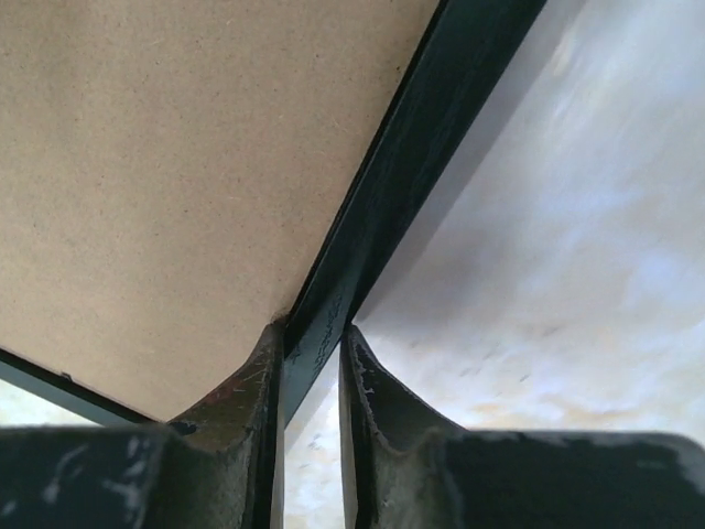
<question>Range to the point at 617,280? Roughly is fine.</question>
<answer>5 inches</answer>
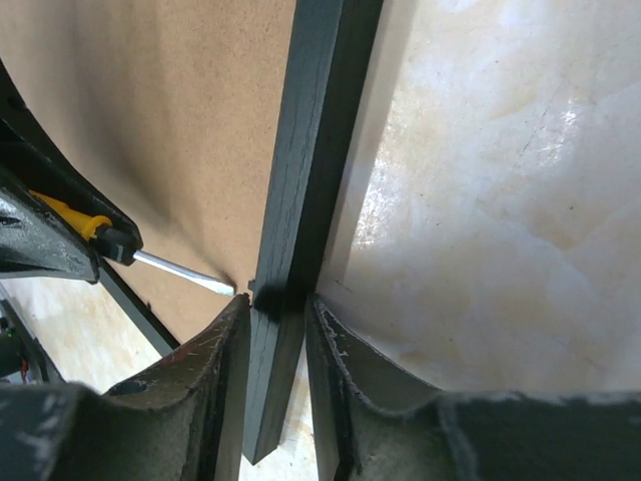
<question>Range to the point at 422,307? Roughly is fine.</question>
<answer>5 inches</answer>
